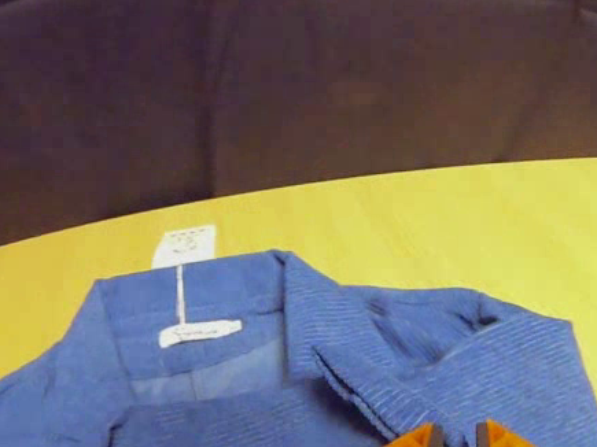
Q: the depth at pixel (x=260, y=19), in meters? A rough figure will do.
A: The depth is 0.32 m.
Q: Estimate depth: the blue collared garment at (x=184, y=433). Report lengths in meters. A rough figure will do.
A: I'd estimate 0.18 m.
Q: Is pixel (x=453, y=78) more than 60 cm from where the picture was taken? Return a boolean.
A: False
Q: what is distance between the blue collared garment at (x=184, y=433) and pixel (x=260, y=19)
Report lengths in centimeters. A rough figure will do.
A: Somewhere around 32 cm.
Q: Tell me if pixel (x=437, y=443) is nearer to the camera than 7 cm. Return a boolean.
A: False
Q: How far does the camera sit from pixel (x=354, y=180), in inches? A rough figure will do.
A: That's 17 in.
